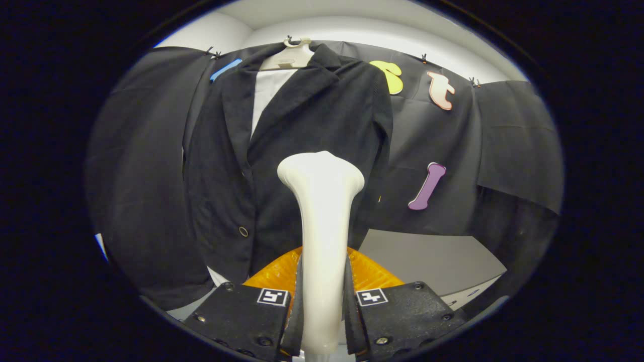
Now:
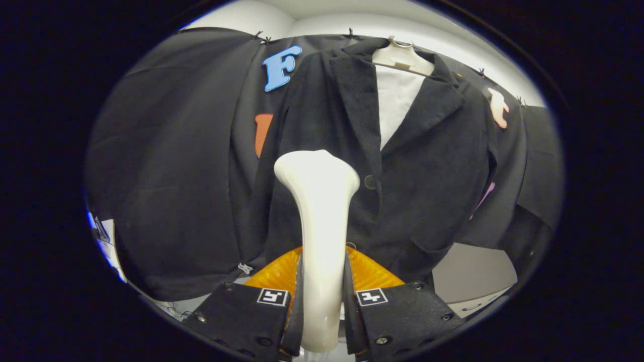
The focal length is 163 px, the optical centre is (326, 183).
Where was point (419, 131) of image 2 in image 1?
[273, 120]
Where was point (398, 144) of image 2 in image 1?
[258, 134]
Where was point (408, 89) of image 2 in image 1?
[277, 86]
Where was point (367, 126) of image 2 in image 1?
[240, 126]
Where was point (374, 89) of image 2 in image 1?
[251, 93]
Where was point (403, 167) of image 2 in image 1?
[266, 153]
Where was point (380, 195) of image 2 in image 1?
[248, 180]
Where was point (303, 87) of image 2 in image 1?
[205, 105]
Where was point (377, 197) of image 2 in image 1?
[248, 182]
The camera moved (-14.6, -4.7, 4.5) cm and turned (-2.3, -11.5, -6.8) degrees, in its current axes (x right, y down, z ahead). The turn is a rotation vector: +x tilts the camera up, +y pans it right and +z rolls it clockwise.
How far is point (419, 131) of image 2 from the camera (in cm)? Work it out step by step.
Same point in image 1: (273, 120)
Lens distortion: too large to triangulate
Estimated depth ~ 18.6 cm
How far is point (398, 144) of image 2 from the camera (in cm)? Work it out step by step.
Same point in image 1: (258, 134)
Lens distortion: too large to triangulate
Estimated depth ~ 19.9 cm
